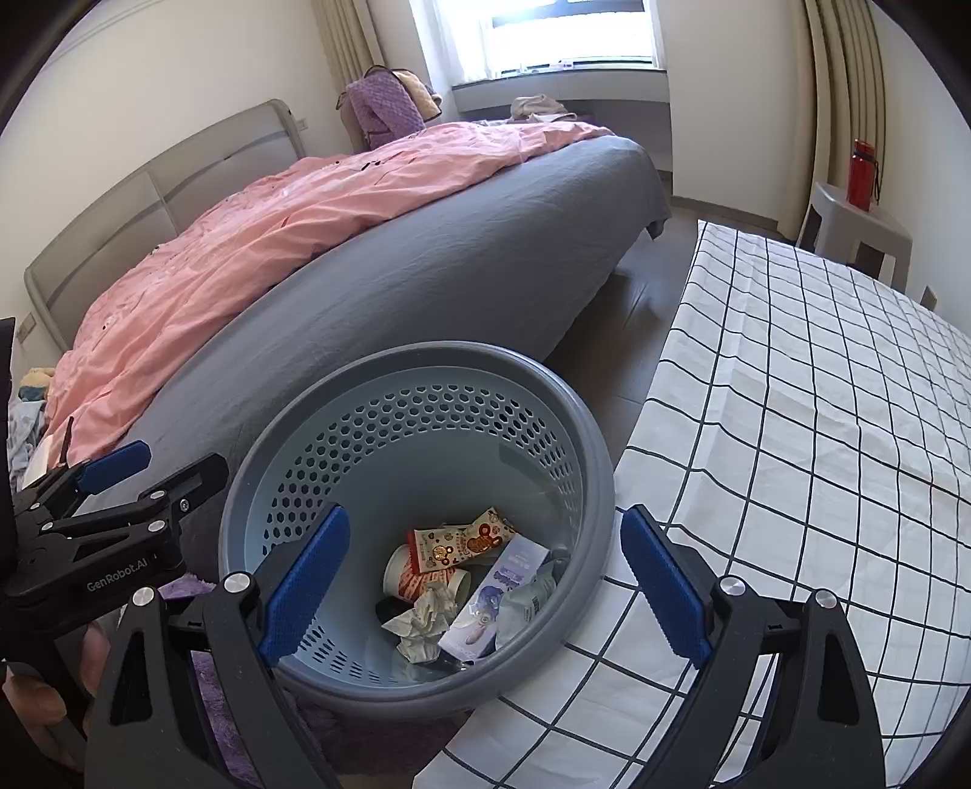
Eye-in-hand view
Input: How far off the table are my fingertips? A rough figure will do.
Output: 7 centimeters
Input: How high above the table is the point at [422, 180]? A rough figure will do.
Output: 3 centimeters
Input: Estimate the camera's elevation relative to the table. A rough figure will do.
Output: 19 centimeters
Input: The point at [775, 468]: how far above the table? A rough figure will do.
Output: 0 centimeters
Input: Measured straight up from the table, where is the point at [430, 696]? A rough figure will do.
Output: 2 centimeters
